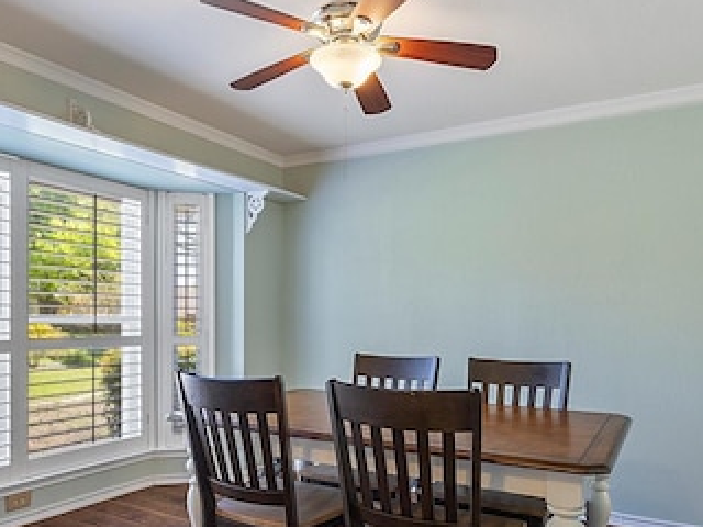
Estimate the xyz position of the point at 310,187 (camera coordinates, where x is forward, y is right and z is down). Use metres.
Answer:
(4.37, -0.31, -0.54)

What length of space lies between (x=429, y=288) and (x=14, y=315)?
2.47 metres

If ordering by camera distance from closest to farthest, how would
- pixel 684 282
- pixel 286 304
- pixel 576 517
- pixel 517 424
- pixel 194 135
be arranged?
pixel 576 517
pixel 517 424
pixel 684 282
pixel 194 135
pixel 286 304

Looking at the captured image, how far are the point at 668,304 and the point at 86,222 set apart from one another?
3.40 meters

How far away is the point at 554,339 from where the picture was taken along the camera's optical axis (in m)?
3.39

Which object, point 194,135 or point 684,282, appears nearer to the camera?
point 684,282

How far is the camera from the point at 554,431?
2.04 meters

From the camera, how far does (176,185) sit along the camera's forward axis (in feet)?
12.7

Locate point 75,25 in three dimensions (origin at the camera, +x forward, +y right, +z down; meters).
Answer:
(2.45, -1.13, -0.96)

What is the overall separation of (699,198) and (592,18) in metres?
1.26

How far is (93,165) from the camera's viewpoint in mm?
3380

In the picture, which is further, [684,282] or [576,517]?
[684,282]

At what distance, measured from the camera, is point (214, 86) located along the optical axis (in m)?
3.10

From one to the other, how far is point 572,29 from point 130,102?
2.24 meters

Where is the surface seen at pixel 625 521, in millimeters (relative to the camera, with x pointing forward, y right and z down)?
(3099, 1516, 1444)

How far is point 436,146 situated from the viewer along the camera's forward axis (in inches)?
152

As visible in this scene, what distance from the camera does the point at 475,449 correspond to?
5.18 ft

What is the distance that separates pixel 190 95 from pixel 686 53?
8.02 ft

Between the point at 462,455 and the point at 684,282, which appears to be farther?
the point at 684,282

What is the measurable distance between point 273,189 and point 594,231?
207 cm

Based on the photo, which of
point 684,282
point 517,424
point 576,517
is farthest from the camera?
point 684,282

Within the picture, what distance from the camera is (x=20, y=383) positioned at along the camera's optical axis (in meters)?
3.14

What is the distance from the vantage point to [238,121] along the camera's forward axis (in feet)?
12.0
